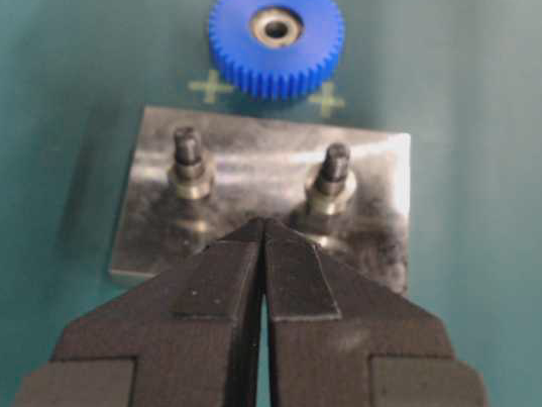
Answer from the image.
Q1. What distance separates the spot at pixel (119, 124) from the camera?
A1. 36.7 cm

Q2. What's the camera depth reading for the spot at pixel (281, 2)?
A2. 37.8 cm

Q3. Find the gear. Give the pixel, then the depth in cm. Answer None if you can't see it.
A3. (275, 36), 38.8 cm

